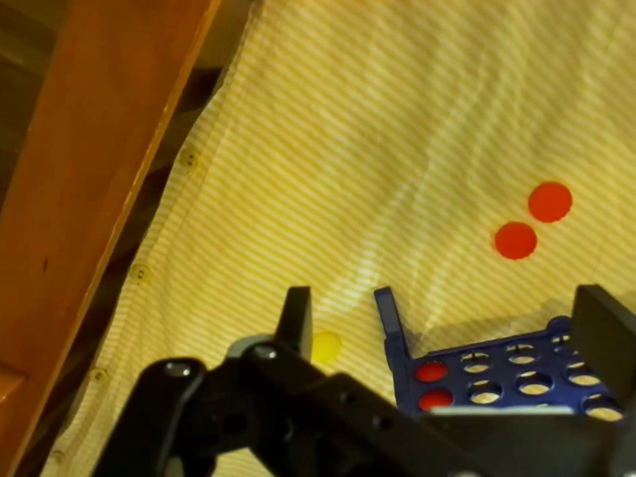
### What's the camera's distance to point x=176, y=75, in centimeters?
26.8

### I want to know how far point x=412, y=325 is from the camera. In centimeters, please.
42.0

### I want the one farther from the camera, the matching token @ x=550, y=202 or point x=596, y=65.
matching token @ x=550, y=202

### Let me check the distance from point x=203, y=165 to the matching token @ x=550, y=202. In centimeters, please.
27.3

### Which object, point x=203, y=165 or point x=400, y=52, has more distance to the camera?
point x=203, y=165

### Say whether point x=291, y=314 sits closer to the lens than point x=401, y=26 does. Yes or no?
yes

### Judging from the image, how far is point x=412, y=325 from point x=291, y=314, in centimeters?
30.1

